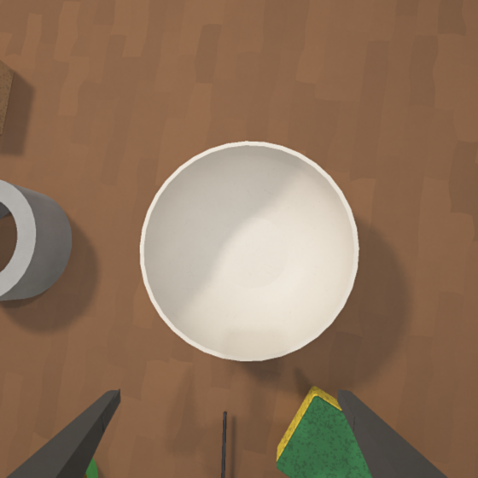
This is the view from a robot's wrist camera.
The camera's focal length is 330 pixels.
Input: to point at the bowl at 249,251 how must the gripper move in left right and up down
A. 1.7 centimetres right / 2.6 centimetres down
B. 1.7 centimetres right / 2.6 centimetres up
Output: B
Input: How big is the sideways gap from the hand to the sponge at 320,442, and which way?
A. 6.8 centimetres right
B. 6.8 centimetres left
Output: A
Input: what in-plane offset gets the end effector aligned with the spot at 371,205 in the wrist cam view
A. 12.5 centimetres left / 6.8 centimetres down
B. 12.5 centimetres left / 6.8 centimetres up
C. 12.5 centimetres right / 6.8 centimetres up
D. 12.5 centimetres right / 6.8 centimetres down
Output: C
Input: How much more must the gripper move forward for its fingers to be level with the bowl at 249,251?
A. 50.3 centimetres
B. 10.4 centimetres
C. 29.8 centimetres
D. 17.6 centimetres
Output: D
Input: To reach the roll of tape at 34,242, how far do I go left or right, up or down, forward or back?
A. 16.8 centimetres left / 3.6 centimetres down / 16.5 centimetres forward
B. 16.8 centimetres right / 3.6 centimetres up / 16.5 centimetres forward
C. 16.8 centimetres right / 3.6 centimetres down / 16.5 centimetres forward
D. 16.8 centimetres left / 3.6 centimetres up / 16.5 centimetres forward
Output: D
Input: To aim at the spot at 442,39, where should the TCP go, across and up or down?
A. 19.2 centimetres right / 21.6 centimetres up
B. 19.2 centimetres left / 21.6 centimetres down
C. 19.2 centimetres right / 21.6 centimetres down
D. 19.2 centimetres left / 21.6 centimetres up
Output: A
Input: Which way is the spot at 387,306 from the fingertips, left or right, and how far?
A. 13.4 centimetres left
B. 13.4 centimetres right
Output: B
